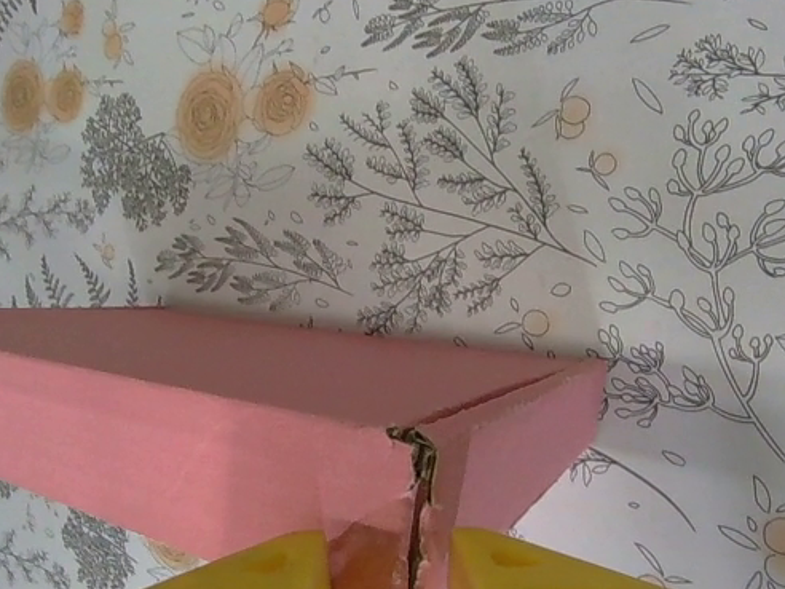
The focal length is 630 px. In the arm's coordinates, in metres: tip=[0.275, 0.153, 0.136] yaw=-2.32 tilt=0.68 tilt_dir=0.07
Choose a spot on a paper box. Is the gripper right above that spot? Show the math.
Paper box: pixel (214, 436)
Where the gripper would land: (389, 557)
Error right in the image ≈ -0.034 m
Error up in the image ≈ 0.016 m
Image right, in the arm's axes = (cos(yaw), sin(yaw)) = (cos(-2.32), sin(-2.32)) = (-0.681, -0.732)
Image up, in the arm's axes = (-sin(yaw), cos(yaw)) = (0.732, -0.681)
Move = error right × image right + error up × image up = -0.034 × (-0.681, -0.732) + 0.016 × (0.732, -0.681) = (0.035, 0.014) m
Target = tip + move = (0.275, 0.153) + (0.035, 0.014) = (0.310, 0.167) m
Length of the move = √(0.035² + 0.014²) = 0.038 m
Lined up (within 0.02 m)? 0.038 ≥ 0.02, so no
